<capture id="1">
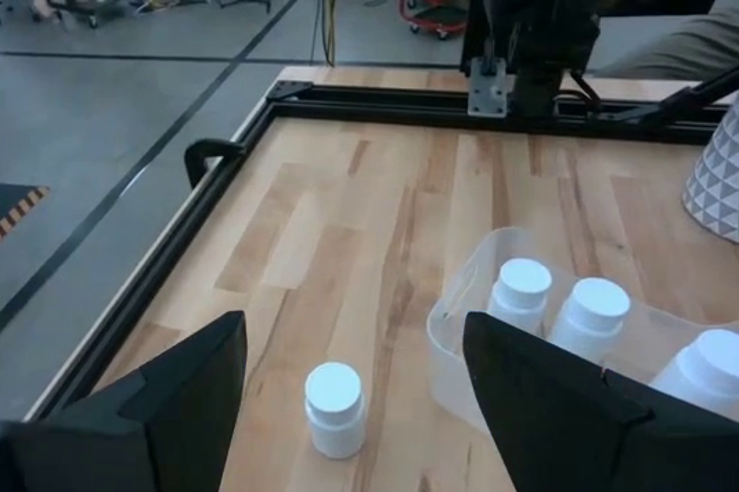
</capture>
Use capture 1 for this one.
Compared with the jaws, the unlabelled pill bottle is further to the right in the image.
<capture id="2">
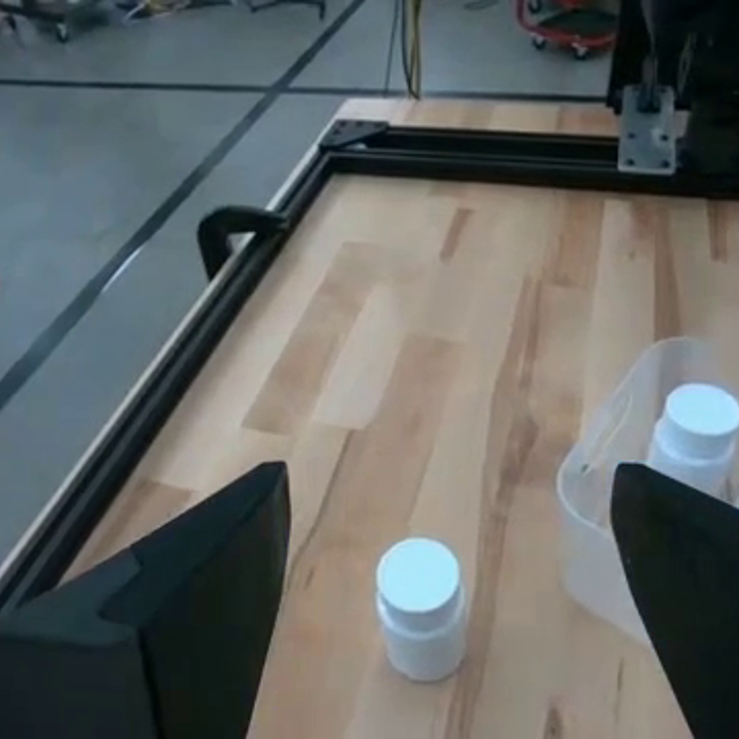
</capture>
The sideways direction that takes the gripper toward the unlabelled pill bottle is right.
